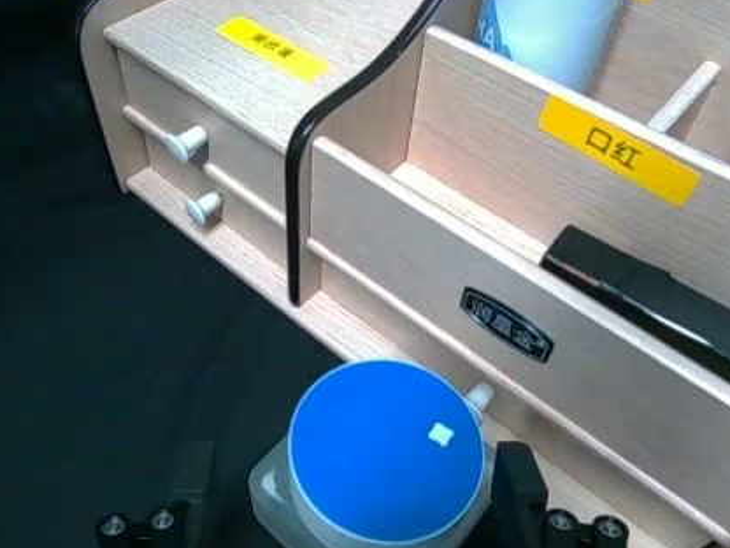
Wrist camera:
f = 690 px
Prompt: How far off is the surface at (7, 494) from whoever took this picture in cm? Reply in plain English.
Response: The surface at (7, 494) sits 23 cm from the camera.

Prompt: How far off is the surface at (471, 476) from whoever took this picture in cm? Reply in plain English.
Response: The surface at (471, 476) sits 19 cm from the camera.

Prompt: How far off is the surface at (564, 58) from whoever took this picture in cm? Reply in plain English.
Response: The surface at (564, 58) sits 23 cm from the camera.

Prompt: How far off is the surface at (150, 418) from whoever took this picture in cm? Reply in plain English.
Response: The surface at (150, 418) sits 25 cm from the camera.

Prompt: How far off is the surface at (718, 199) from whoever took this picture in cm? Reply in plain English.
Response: The surface at (718, 199) sits 20 cm from the camera.

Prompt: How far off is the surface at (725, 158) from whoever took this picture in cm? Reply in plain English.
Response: The surface at (725, 158) sits 25 cm from the camera.

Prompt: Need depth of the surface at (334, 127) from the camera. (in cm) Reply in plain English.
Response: Relative to the camera, the surface at (334, 127) sits at a depth of 22 cm.

